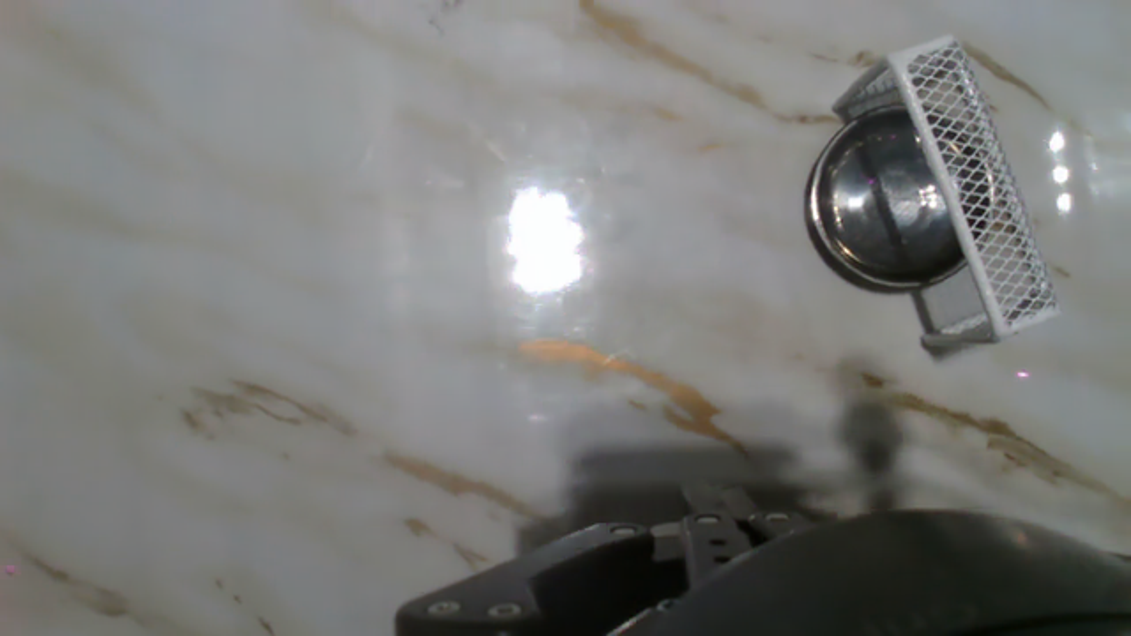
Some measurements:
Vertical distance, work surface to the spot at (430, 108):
0.0 cm
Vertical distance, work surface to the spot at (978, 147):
6.3 cm
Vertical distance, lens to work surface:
35.0 cm
